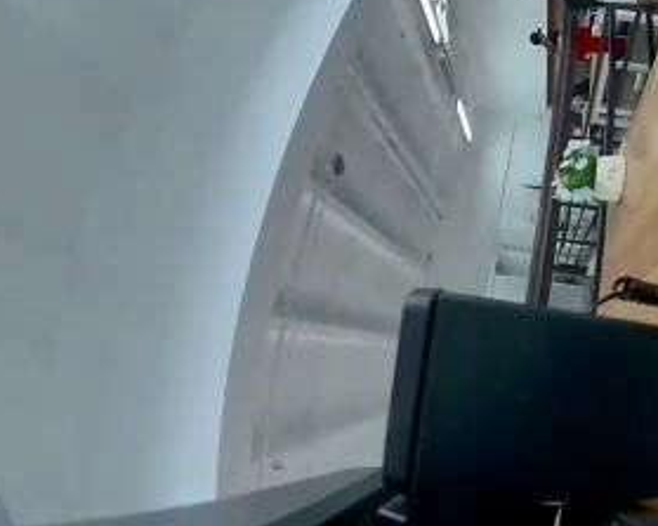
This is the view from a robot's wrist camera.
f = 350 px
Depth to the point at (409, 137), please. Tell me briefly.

Estimated at 5.25 meters.

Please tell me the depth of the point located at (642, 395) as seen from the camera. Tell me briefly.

It's roughly 0.06 meters from the lens.

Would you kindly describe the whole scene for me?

The view is tilted sideways and shows an indoor space with a pale, beamed ceiling and bright strip lights. A black boxy object fills the lower right, while a wooden surface, a small potted plant with white and green colouring, and dark metal shelving sit along the right side. A large, smooth, pale surface with a curved edge covers much of the left.

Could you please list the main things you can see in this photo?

I can see a black boxy object, a coiled black cord, a small potted plant, a wooden surface, dark metal shelving and a pale ceiling with lights.

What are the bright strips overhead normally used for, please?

Lighting the room.

